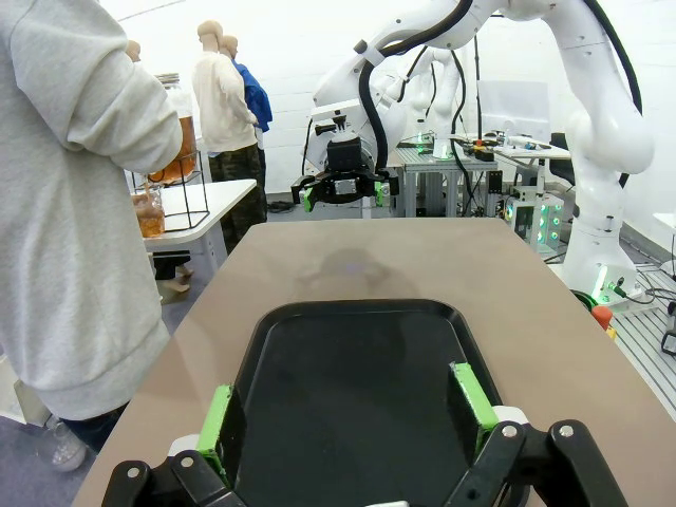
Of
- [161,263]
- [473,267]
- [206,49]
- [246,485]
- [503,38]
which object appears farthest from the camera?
[503,38]

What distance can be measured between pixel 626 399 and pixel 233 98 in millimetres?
2052

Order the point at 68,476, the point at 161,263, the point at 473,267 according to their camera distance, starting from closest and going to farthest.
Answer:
the point at 473,267 < the point at 68,476 < the point at 161,263

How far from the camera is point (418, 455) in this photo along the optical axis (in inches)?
11.84

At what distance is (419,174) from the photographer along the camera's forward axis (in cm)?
249.5

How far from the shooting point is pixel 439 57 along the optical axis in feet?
6.434

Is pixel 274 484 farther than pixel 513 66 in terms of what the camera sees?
No

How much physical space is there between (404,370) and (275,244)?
1.451ft

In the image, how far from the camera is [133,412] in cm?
35.2

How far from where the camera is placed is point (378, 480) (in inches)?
11.05

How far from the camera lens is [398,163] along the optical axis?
2159 mm

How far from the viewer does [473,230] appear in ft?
2.548

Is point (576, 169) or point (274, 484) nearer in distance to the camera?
point (274, 484)

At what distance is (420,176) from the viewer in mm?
2506

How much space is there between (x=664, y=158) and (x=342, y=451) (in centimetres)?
273.6

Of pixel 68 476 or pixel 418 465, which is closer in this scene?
pixel 418 465

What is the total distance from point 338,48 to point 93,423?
390.7 centimetres

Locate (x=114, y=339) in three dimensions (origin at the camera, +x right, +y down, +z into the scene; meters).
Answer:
(-0.301, 0.104, 0.436)

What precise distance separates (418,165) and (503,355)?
1.817 meters

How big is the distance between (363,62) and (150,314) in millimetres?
536

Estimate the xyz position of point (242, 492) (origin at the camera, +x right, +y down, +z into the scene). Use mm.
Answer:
(-83, 194, 272)

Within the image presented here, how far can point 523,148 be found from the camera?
7.112ft

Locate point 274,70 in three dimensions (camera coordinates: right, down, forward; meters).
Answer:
(-0.702, -1.977, 3.584)
